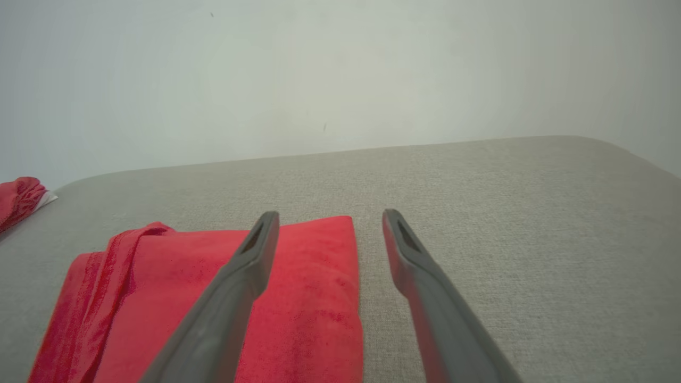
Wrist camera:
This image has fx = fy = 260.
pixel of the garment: <308, 298>
